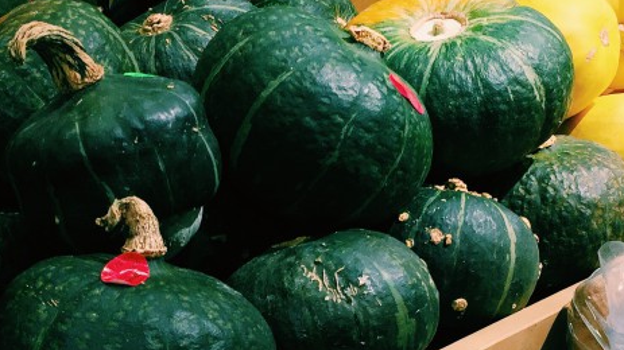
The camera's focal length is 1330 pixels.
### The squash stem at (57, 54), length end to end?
6.3 cm

